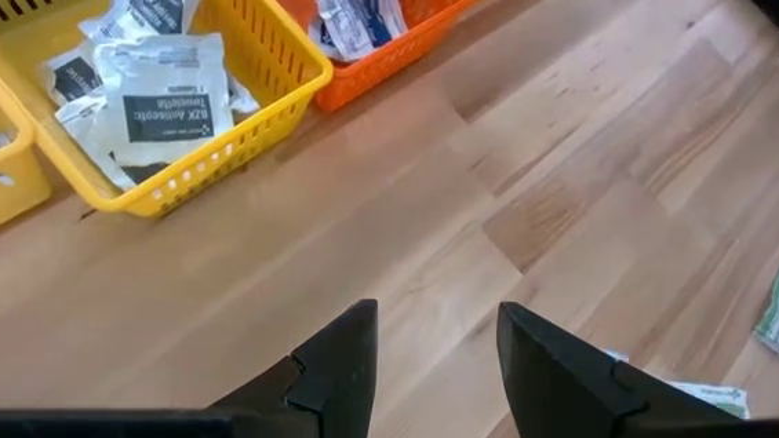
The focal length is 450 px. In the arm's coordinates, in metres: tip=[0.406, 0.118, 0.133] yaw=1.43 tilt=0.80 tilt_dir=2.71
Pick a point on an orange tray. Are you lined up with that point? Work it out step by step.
Orange tray: pixel (417, 40)
Going straight down, the gripper lands at: (349, 387)
Error right in the picture: about 0.018 m
Error up in the picture: about 0.175 m
Picture right, in the arm's axes = (cos(yaw), sin(yaw)) = (cos(1.43), sin(1.43)) = (0.140, 0.990)
Picture up, in the arm's axes = (-sin(yaw), cos(yaw)) = (-0.990, 0.140)
Move = error right * picture right + error up * picture up = 0.018 * (0.140, 0.990) + 0.175 * (-0.990, 0.140) = (-0.171, 0.042) m
Goal = tip + move = (0.406, 0.118) + (-0.171, 0.042) = (0.235, 0.160) m
Length of the move = sqrt((-0.171)^2 + 0.042^2) = 0.176 m
Lined up (within 0.02 m)? 0.176 >= 0.02, so no
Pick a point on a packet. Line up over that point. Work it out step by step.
Packet: pixel (163, 73)
Going straight down, the gripper lands at: (349, 387)
Error right in the picture: about -0.100 m
Error up in the picture: about 0.125 m
Picture right, in the arm's axes = (cos(yaw), sin(yaw)) = (cos(1.43), sin(1.43)) = (0.140, 0.990)
Picture up, in the arm's axes = (-sin(yaw), cos(yaw)) = (-0.990, 0.140)
Move = error right * picture right + error up * picture up = -0.100 * (0.140, 0.990) + 0.125 * (-0.990, 0.140) = (-0.138, -0.082) m
Goal = tip + move = (0.406, 0.118) + (-0.138, -0.082) = (0.268, 0.036) m
Length of the move = sqrt((-0.138)^2 + (-0.082)^2) = 0.161 m
Lined up already (within 0.02 m)? 0.161 >= 0.02, so no
